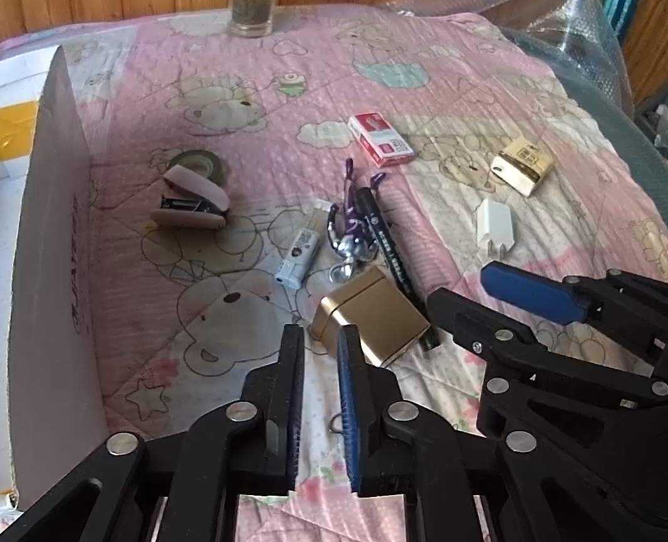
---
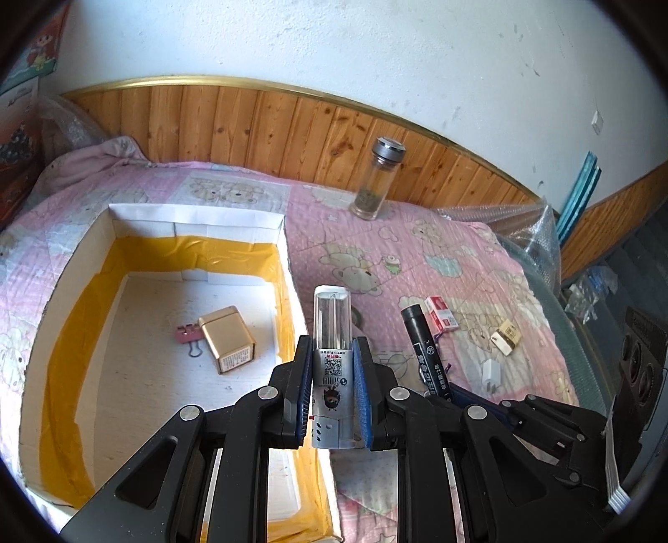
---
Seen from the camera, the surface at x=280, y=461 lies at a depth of 20.4 centimeters.
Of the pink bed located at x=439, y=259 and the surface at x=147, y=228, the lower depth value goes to the surface at x=147, y=228.
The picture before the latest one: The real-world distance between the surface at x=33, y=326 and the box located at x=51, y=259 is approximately 5.0 centimeters.
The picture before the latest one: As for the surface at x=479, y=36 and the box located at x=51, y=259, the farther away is the surface at x=479, y=36.
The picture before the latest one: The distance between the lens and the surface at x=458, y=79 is 49.6 centimeters.
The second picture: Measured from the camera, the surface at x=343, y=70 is 43.5 centimeters away.
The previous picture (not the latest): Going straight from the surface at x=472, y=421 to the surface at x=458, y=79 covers 46.9 centimeters.
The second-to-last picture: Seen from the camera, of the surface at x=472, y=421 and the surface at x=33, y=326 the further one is the surface at x=472, y=421.
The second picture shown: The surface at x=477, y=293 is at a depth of 50.6 centimeters.
